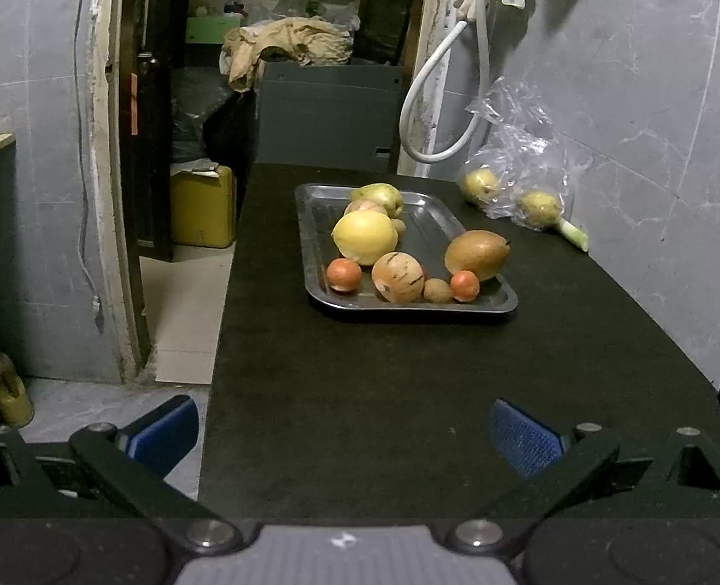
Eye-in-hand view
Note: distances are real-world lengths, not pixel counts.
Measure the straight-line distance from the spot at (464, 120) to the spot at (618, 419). ~81.2 centimeters
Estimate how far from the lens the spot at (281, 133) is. The depth is 130.2 centimeters.
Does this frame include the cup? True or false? false
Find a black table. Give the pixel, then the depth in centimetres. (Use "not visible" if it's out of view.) (402, 417), 30.0 centimeters
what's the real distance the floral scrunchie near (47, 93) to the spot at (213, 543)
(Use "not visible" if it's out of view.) not visible
